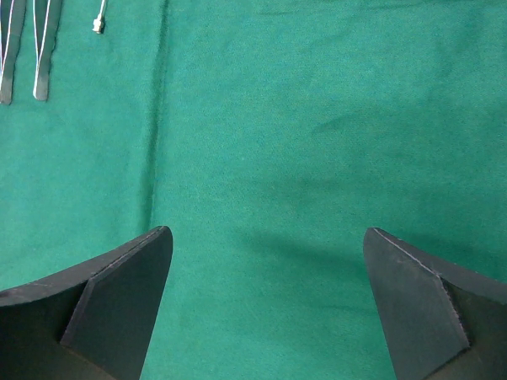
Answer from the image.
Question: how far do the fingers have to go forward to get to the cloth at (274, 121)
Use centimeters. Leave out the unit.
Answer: 8.8

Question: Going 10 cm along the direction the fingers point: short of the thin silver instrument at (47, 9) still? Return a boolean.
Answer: True

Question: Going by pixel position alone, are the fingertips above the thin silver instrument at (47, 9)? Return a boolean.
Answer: False

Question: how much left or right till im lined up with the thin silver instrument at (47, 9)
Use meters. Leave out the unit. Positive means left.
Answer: +0.171

